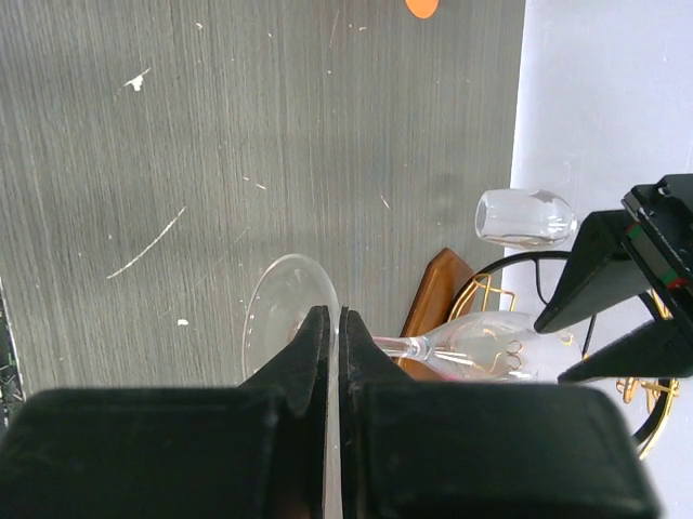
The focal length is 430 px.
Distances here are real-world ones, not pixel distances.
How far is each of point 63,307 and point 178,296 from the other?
0.272 ft

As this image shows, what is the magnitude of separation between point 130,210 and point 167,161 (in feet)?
0.154

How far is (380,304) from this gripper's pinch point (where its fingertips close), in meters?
0.397

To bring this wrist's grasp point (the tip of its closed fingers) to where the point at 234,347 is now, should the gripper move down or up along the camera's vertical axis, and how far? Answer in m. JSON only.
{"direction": "down", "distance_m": 0.061}

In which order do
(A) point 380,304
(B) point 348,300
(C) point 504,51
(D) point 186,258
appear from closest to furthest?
(D) point 186,258 → (B) point 348,300 → (A) point 380,304 → (C) point 504,51

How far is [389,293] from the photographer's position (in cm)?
55.0

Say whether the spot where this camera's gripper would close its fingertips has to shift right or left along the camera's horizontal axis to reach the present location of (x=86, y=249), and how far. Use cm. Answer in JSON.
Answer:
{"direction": "left", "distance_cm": 17.9}

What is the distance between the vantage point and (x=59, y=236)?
0.288 m

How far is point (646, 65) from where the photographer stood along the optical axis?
58.6 cm

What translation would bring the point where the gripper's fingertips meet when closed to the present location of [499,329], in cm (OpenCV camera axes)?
(9.4, 1.9, 9.4)

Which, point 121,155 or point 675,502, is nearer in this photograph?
point 121,155

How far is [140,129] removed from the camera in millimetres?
311

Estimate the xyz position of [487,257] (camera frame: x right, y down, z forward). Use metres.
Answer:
(0.248, -0.011, 0.716)

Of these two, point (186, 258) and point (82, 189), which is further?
point (186, 258)

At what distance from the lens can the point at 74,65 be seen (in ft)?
0.907

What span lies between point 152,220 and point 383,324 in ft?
1.056

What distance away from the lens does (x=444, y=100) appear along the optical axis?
559 millimetres

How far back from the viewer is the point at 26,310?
11.13 inches

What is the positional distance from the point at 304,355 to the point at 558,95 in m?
0.736

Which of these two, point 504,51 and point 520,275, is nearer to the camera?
point 504,51

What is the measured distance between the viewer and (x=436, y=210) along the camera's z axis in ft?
1.935

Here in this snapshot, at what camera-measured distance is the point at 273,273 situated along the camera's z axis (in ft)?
1.368

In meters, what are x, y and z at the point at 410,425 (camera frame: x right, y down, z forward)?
(0.005, 0.012, 0.033)

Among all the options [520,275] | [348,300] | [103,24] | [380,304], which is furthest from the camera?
[520,275]

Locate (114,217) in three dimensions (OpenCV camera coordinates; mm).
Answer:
(-166, -34, 310)

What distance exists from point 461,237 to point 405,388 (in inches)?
25.25
